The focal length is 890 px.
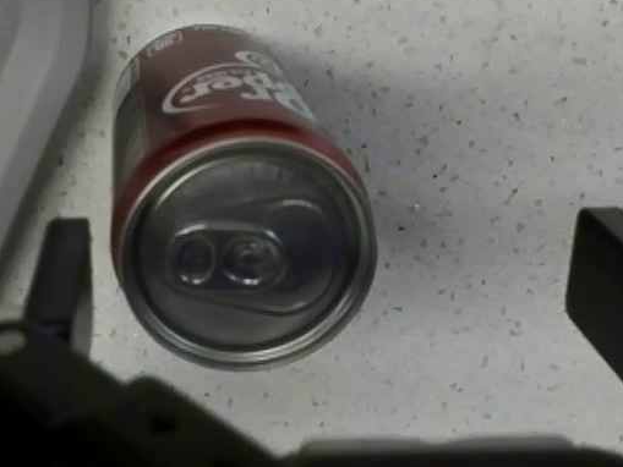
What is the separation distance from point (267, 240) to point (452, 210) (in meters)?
0.14

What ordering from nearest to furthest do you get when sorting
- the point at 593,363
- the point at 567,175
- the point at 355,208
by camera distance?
1. the point at 355,208
2. the point at 567,175
3. the point at 593,363

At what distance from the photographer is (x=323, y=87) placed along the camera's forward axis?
0.931 ft

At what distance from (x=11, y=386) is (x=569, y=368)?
0.28m

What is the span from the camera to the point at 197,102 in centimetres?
19.5

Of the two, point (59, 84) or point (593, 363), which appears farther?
point (593, 363)

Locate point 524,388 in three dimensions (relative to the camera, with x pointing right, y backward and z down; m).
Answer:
(0.075, -0.349, 0.055)

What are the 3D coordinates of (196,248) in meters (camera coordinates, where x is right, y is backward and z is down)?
(-0.024, -0.184, 0.003)

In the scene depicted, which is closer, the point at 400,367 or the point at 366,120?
the point at 366,120

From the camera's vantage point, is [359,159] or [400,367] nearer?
[359,159]

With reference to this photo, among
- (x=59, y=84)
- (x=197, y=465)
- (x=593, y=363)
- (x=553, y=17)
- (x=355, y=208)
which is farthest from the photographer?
(x=593, y=363)

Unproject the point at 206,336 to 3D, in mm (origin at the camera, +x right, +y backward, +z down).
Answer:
(-23, -194, 22)

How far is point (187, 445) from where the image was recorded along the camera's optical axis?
3.45 inches

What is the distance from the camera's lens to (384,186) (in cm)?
30.3

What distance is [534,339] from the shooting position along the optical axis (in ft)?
1.12

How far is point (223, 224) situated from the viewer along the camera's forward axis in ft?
0.60

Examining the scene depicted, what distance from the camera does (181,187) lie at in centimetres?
17.8

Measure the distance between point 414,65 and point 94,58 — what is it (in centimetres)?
10.0

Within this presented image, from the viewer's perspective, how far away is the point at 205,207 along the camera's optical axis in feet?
0.59

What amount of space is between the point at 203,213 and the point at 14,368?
3.24 inches

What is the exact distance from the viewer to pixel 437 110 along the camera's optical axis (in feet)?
0.97

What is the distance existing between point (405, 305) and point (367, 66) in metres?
0.09

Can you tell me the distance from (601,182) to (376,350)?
0.10 meters
